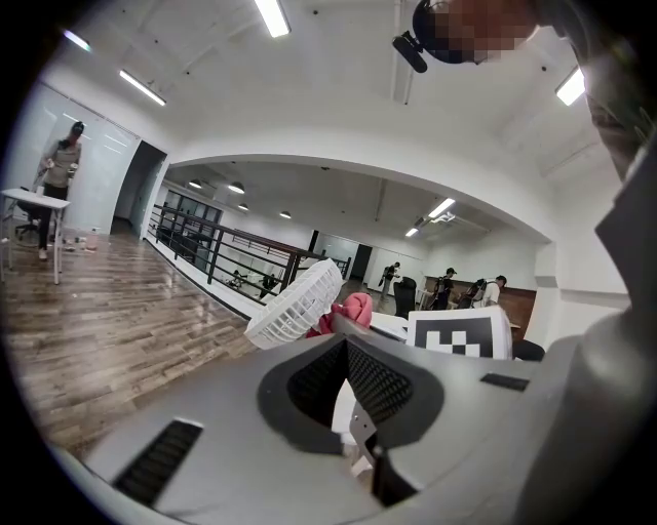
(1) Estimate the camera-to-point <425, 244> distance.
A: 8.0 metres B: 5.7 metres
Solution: B: 5.7 metres
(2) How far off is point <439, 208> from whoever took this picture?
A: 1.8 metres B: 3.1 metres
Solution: B: 3.1 metres
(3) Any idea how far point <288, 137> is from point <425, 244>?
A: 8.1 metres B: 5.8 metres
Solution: B: 5.8 metres
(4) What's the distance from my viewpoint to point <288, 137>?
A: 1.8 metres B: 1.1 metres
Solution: A: 1.8 metres
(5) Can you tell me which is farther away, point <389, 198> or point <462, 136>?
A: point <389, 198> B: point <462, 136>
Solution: A: point <389, 198>
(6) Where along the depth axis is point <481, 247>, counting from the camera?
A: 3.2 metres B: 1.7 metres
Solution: A: 3.2 metres
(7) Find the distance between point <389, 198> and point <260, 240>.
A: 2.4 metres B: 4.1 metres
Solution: B: 4.1 metres
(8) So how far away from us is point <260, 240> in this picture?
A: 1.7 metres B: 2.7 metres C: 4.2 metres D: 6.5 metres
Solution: A: 1.7 metres
